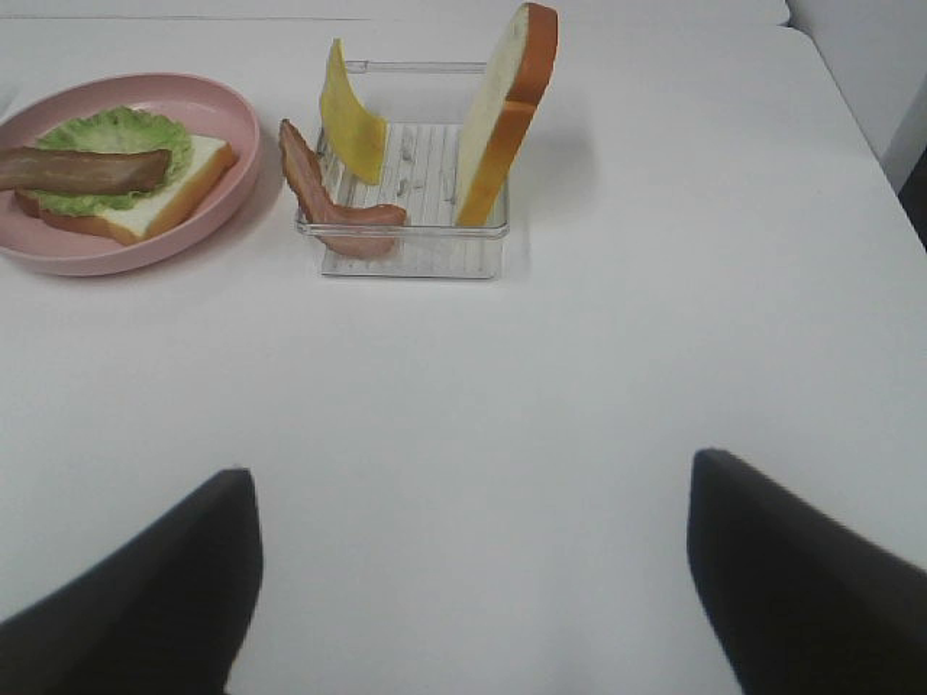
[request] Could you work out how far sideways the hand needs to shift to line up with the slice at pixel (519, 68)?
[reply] Right 1.5 inches.
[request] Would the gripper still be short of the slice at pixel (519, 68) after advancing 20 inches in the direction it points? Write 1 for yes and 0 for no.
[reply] 0
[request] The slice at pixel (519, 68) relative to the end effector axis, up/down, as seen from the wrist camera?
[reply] Up 2.3 inches.
